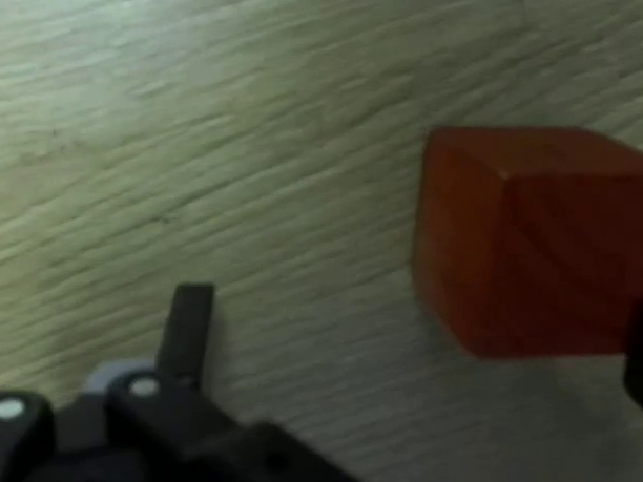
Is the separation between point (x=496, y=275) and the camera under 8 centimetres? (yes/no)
no
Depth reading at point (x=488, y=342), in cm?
15.4 centimetres
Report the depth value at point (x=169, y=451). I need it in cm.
9.9 centimetres
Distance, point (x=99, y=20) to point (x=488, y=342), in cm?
10.4 centimetres
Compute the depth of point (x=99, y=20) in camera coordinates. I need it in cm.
16.0 centimetres
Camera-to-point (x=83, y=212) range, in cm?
16.8 centimetres
